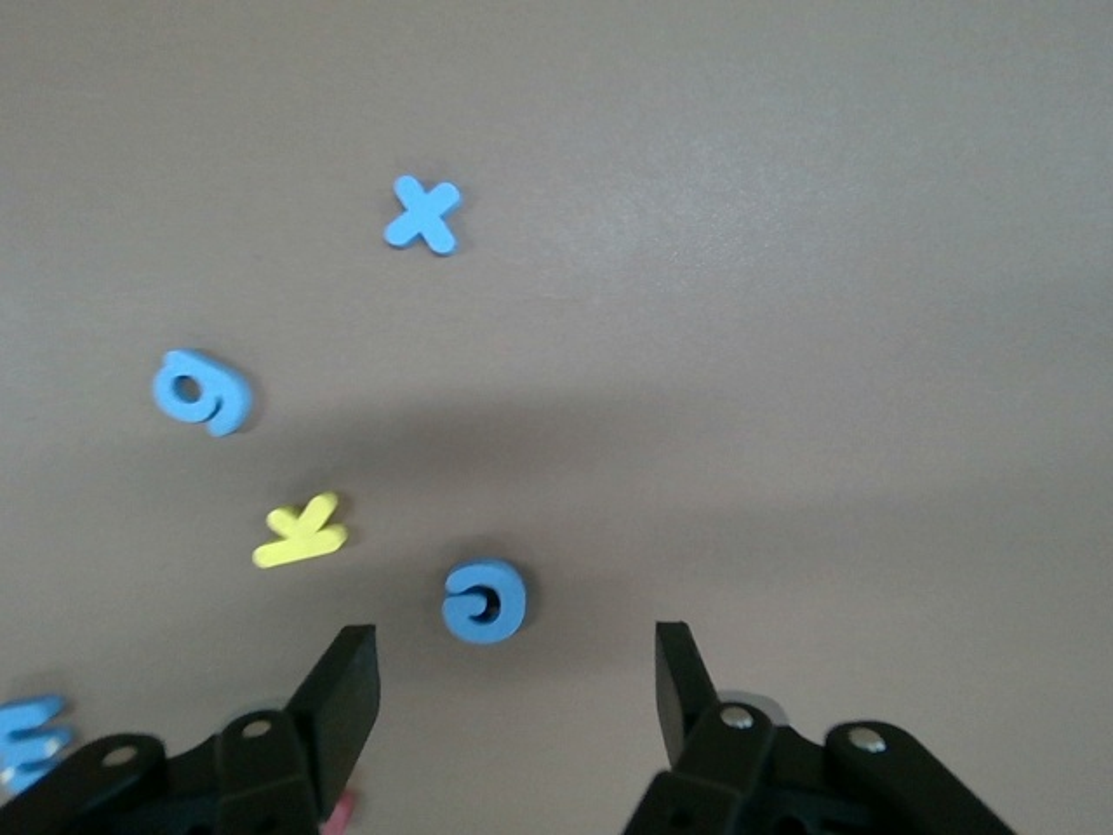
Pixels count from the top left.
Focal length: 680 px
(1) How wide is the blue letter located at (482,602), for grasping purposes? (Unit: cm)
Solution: 3.2
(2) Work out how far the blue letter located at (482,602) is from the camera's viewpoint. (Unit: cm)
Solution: 25.6
